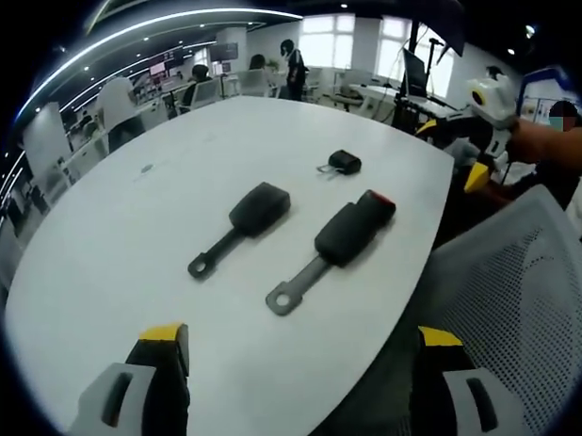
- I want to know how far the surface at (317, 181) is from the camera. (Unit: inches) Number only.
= 12.6
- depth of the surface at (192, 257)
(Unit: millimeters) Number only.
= 215
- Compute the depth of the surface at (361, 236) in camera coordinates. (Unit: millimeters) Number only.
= 214
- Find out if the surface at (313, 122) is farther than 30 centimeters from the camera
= yes
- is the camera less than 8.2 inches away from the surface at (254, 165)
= no
